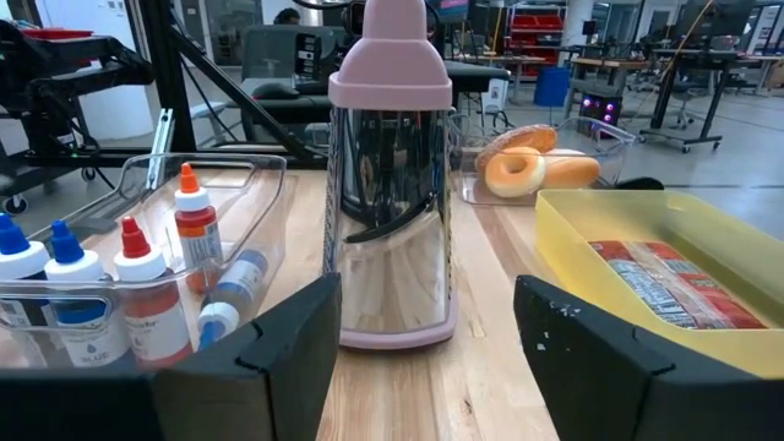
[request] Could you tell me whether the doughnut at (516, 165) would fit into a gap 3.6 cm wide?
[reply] no
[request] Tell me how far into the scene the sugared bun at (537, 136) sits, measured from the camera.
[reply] It's about 621 mm away.
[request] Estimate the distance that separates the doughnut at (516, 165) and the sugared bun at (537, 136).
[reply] The distance is about 63 mm.
